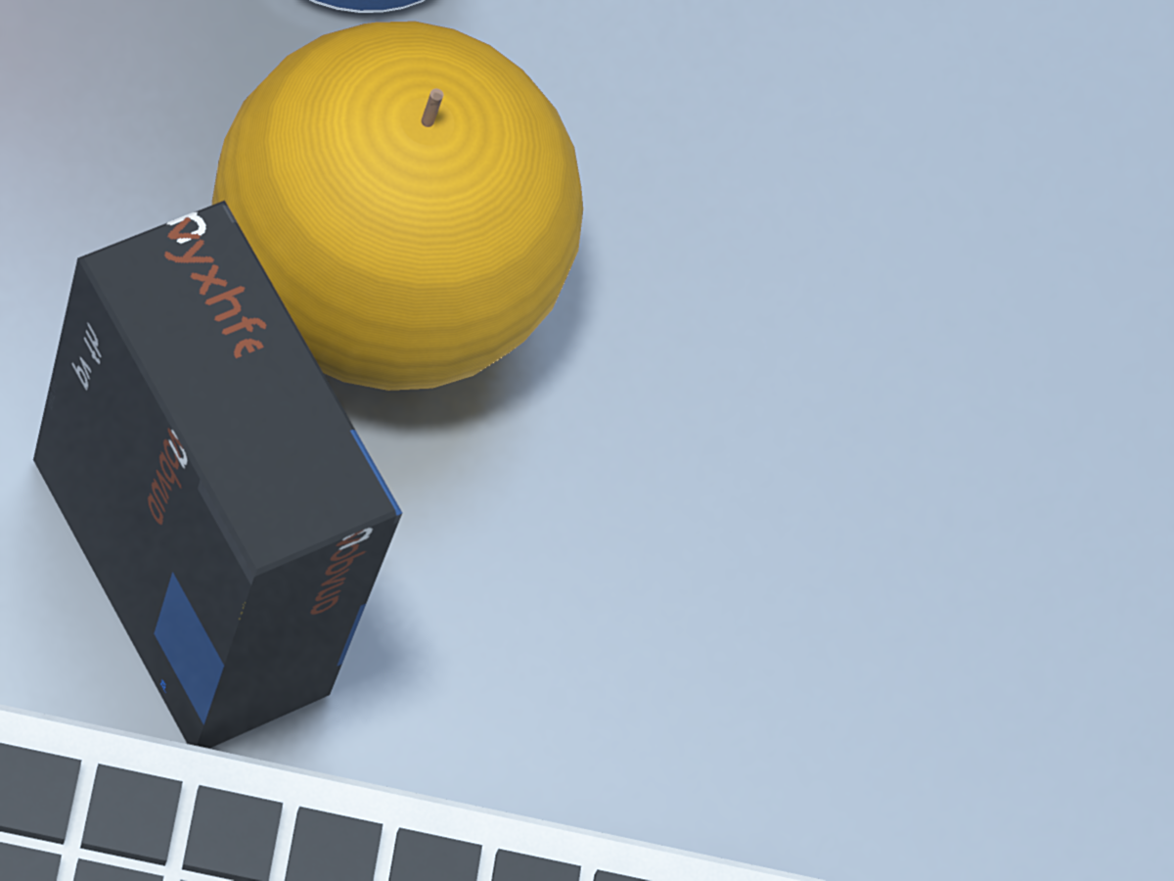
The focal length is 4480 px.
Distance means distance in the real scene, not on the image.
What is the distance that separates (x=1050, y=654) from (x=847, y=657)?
4.2cm

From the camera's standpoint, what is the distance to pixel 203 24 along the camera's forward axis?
3.015 ft

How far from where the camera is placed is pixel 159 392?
785 mm

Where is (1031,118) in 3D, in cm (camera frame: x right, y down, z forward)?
(9.4, -6.8, 95.1)

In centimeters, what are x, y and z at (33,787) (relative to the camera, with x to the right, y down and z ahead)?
(-10.1, 6.4, 82.1)

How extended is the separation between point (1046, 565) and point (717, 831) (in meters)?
0.09

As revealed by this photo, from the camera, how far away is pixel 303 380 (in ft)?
2.60

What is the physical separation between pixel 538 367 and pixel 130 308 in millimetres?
130

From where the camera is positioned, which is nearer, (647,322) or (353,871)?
(353,871)

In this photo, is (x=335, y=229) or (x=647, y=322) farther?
(x=647, y=322)

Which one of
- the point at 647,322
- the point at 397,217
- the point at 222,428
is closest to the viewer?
the point at 222,428

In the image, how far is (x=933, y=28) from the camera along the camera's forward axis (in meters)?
0.95

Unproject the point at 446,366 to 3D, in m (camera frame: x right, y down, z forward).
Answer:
(-0.027, -0.014, 0.857)

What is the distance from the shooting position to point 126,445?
81.1cm

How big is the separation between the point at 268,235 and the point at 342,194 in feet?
0.06

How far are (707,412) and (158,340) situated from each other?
0.15m

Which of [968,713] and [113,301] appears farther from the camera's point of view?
[968,713]

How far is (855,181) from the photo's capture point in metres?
0.94

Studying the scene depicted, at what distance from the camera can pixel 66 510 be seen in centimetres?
86.1

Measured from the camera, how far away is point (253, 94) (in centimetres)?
86.1

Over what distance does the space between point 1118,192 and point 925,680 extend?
0.12 meters

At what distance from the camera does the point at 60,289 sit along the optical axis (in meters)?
0.89

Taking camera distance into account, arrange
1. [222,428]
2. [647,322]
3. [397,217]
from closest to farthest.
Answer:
[222,428], [397,217], [647,322]
